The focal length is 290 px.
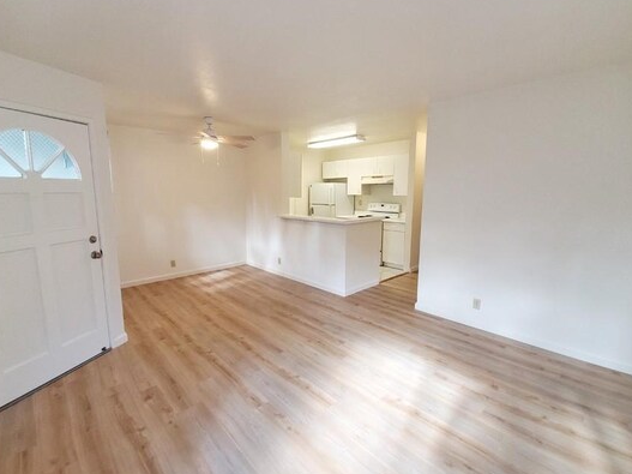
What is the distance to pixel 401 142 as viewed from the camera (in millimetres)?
5655

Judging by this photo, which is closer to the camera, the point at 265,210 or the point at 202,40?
the point at 202,40

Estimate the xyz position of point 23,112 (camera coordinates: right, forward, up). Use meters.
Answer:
(-2.08, 1.83, 0.88)

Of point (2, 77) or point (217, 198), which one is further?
point (217, 198)

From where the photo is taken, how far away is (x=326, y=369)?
243cm

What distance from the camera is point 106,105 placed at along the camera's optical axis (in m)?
2.94

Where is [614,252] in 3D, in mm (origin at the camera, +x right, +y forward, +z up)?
(2378, 2529, -121)

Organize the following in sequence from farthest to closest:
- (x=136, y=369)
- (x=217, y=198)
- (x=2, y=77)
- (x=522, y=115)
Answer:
(x=217, y=198)
(x=522, y=115)
(x=136, y=369)
(x=2, y=77)

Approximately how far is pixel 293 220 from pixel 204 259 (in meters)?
1.88

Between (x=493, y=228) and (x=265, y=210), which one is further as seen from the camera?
(x=265, y=210)

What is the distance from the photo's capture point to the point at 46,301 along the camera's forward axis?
2006 mm

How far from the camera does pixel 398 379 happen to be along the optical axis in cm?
234

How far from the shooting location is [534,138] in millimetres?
2729

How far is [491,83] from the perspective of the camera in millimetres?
2723

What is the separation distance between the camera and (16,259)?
6.04ft

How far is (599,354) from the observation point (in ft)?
8.76

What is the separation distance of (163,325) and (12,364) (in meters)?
1.29

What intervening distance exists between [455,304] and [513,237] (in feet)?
3.11

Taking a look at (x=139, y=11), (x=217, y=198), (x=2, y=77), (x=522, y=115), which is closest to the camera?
(x=139, y=11)

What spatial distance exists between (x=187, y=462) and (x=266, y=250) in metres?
3.93

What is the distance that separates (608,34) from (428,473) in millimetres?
2819

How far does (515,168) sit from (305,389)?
273 centimetres

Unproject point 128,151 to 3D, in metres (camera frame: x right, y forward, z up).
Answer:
(-2.84, 4.03, 1.28)
